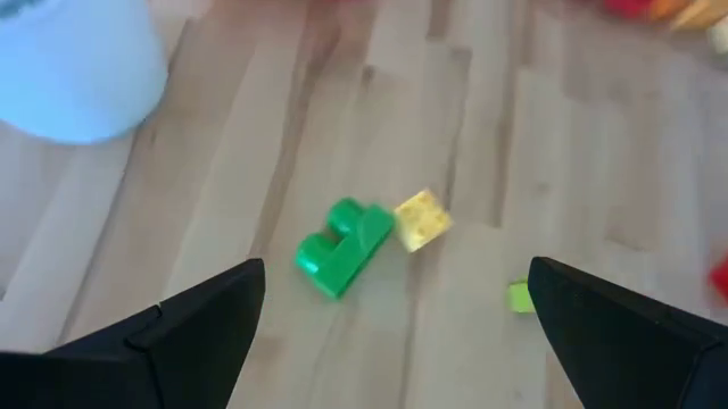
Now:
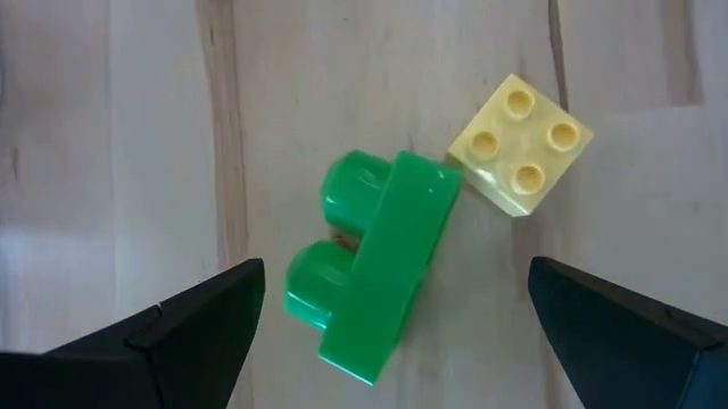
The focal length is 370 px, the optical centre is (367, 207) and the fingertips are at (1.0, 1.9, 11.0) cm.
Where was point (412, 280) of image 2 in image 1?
[357, 264]
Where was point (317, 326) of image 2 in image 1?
[312, 270]
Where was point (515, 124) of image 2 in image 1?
[421, 208]
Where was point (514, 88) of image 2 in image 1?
[425, 193]
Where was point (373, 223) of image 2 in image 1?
[350, 233]
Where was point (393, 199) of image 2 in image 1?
[362, 225]
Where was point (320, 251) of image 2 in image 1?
[320, 238]
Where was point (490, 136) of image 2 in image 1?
[409, 210]
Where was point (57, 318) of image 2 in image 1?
[139, 247]
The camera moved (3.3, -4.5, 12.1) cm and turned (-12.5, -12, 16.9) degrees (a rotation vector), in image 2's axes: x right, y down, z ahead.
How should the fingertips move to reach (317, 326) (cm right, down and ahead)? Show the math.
Same point in image 1: (312, 270)
Lens distortion: small
Without the rotation = (312, 270) rotated by (12.5, 12, -16.9) degrees = (398, 191)
Disparity in y = 191 - 326 = -135 px
Pixels from centre = 191 - 207 = -16 px
Depth = (focal length × move down - pixels from centre × move ahead) / disparity = (370 × (-4.5) - (-16) × 12.1) / (-135) = (-1665 - (-193.6)) / (-135) = -1471.4 / (-135) = 10.9 cm
Right of the camera = (x - centre x) × depth / focal length = (317 - 367) × 10.9 / 370 = -1.5 cm
Down from the camera = (y - centre y) × depth / focal length = (326 - 207) × 10.9 / 370 = 3.5 cm
From the fingertips = (right, down, depth) - fingertips = (-1.5, 3.5, 10.9) - (1.0, 1.9, 11.0) = (-2.5, 1.6, -0.1) cm
Between the fingers? maybe
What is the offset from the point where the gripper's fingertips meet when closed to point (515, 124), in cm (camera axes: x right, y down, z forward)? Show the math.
Same point in image 1: (421, 208)
Lens distortion: small
Without the rotation = (421, 208) rotated by (12.5, 12, -16.9) degrees = (491, 95)
Disparity in y = 95 - 124 = -29 px
Pixels from centre = 95 - 207 = -112 px
Depth = (focal length × move down - pixels from centre × move ahead) / disparity = (370 × (-4.5) - (-112) × 12.1) / (-29) = (-1665 - (-1355.2)) / (-29) = -309.8 / (-29) = 10.7 cm
Right of the camera = (x - centre x) × depth / focal length = (515 - 367) × 10.7 / 370 = 4.3 cm
Down from the camera = (y - centre y) × depth / focal length = (124 - 207) × 10.7 / 370 = -2.4 cm
From the fingertips = (right, down, depth) - fingertips = (4.3, -2.4, 10.7) - (1.0, 1.9, 11.0) = (3.3, -4.3, -0.3) cm
Between the fingers? no
